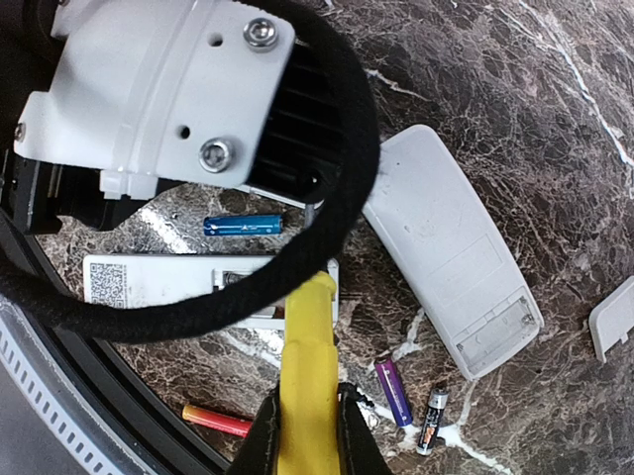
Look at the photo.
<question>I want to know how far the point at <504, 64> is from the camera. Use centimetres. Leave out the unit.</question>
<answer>16.5</answer>
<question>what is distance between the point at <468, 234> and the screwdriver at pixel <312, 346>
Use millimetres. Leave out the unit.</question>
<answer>101</answer>
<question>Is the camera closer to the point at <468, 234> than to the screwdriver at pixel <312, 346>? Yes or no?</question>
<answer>No.</answer>
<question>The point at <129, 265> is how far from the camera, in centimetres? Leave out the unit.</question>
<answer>16.6</answer>
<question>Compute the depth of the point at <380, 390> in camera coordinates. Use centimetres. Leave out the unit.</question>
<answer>17.3</answer>
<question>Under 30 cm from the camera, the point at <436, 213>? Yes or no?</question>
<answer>Yes.</answer>
